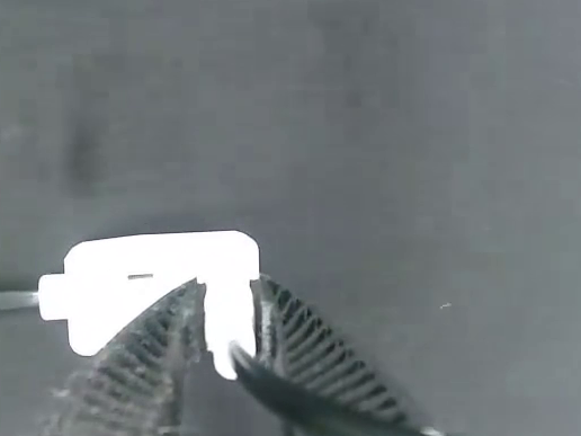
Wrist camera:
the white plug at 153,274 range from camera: 144 mm
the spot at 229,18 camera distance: 160 mm
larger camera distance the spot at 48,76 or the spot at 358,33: the spot at 358,33
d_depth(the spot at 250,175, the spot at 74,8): 27 mm
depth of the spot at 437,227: 207 mm
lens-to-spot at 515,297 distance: 234 mm
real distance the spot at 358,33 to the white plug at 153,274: 109 mm
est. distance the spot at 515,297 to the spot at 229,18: 171 mm
